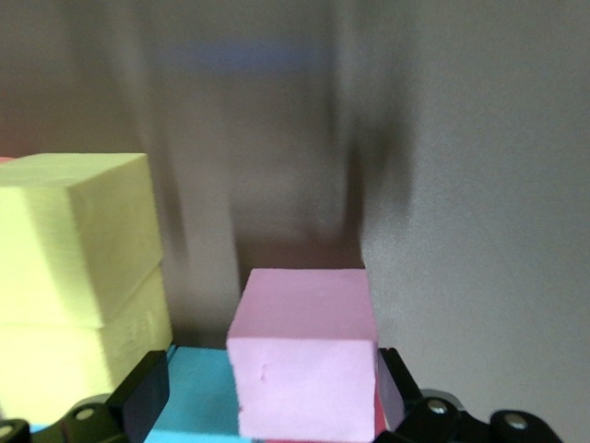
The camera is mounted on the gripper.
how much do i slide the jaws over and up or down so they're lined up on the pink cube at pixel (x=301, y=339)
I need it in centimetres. right: 1.3 cm, up: 1.5 cm
